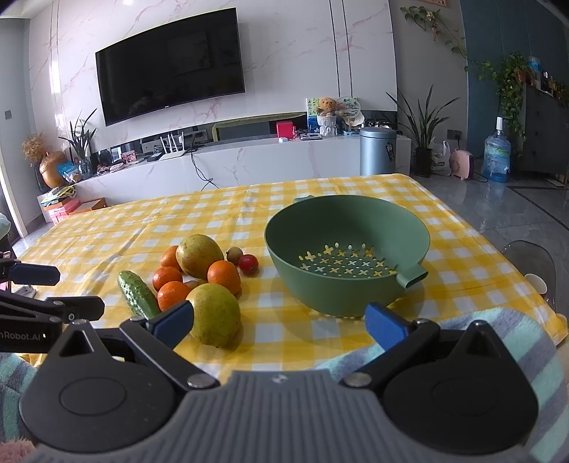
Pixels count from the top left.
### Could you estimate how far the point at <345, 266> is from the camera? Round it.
Close to 38 centimetres.

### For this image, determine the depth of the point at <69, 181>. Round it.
It's roughly 184 centimetres from the lens.

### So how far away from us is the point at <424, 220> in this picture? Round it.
I'd estimate 47 centimetres.

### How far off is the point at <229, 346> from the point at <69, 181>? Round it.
About 254 centimetres.

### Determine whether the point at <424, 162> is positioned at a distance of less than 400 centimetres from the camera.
yes

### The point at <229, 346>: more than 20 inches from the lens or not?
no

